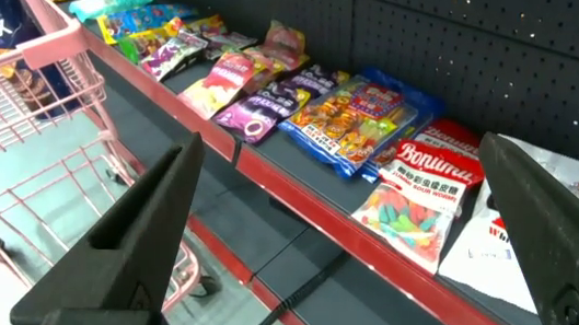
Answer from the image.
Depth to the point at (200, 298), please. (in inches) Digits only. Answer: 38.2
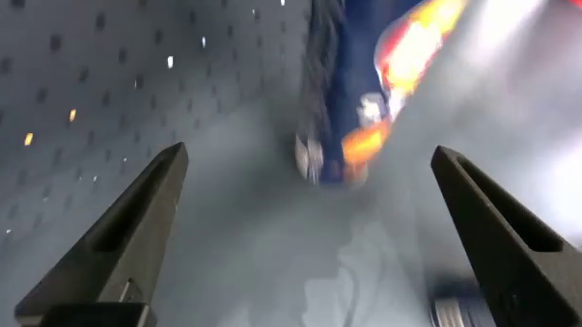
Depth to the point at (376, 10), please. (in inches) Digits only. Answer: 4.6
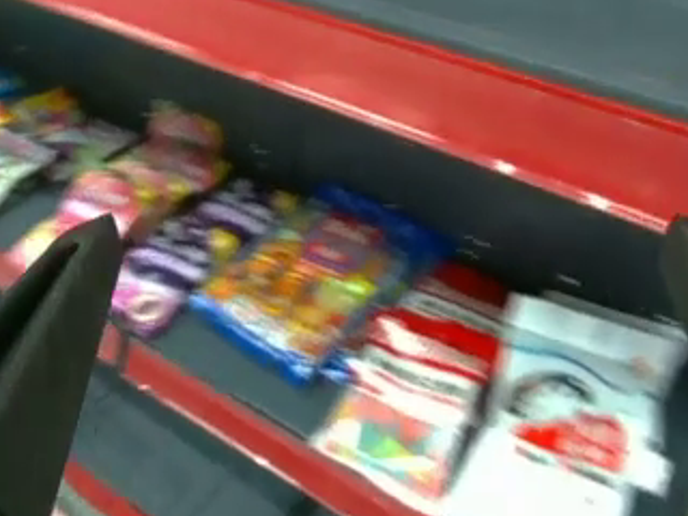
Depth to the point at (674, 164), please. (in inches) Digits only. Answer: 10.6
